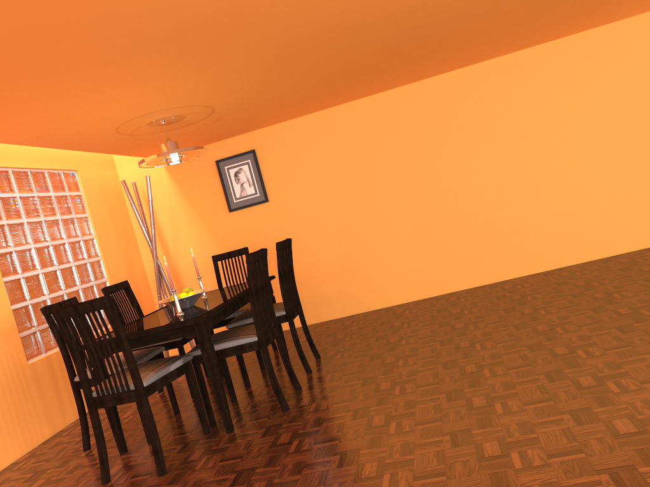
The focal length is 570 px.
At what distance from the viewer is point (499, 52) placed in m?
4.21

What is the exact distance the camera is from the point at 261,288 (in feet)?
9.56

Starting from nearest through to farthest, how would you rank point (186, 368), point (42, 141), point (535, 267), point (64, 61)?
point (64, 61)
point (186, 368)
point (42, 141)
point (535, 267)

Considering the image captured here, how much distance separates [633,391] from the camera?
2.02 metres

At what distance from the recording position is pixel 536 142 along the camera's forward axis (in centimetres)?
439

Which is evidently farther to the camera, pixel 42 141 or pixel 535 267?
pixel 535 267

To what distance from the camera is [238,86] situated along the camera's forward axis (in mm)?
3202

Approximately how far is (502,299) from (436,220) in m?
0.95

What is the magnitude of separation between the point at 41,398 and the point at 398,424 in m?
2.37

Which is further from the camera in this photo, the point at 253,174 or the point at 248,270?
the point at 253,174

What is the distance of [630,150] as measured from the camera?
4282 millimetres

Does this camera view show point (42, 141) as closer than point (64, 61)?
No

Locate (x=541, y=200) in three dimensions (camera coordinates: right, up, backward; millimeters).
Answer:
(1694, 337, -4429)

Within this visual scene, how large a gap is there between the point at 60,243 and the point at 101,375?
6.31ft

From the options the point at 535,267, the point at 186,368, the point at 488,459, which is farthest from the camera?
the point at 535,267

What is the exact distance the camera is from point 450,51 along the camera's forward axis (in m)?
3.75

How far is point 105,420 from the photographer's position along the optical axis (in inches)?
139

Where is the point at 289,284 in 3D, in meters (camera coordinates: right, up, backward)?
(-0.22, -0.26, -3.51)

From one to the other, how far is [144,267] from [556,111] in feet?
12.1

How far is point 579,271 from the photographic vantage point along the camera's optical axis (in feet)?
13.6

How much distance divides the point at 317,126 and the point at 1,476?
3218 millimetres

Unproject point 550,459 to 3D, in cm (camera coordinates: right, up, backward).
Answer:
(68, -66, -172)

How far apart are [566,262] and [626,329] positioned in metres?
1.85
